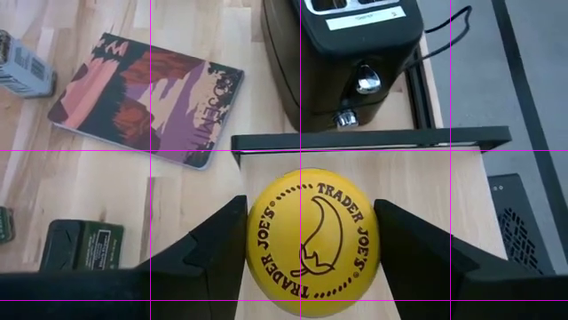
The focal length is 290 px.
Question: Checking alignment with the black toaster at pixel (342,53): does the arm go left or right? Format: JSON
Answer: {"answer": "right"}

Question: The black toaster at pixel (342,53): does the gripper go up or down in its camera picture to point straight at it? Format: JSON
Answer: {"answer": "up"}

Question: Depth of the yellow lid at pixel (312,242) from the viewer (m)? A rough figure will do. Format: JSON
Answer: {"answer_m": 0.10}

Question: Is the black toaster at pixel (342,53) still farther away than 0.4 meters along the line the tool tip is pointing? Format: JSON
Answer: {"answer": false}

